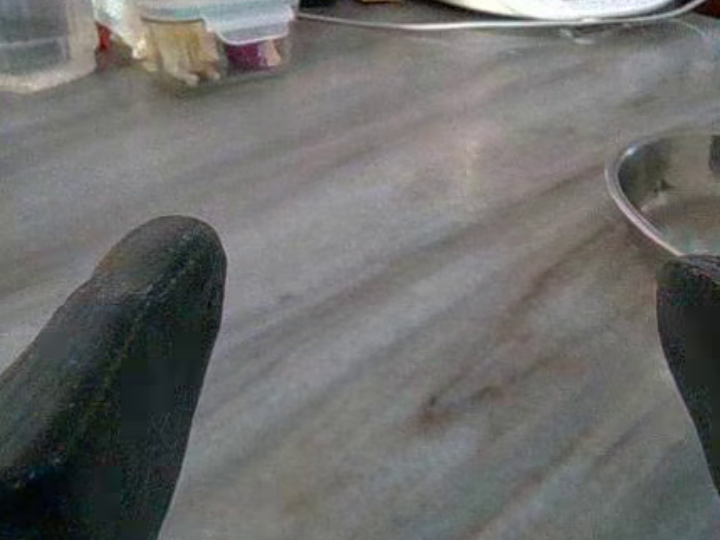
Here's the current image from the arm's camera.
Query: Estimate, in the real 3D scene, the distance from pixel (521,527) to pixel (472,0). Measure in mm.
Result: Roughly 513mm
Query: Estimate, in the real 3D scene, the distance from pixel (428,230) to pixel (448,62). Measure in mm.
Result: Roughly 252mm
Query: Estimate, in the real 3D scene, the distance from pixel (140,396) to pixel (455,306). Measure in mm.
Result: Roughly 203mm
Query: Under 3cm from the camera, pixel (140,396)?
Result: No
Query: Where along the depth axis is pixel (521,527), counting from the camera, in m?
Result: Roughly 0.189m
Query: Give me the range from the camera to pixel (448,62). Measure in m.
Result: Roughly 0.515m
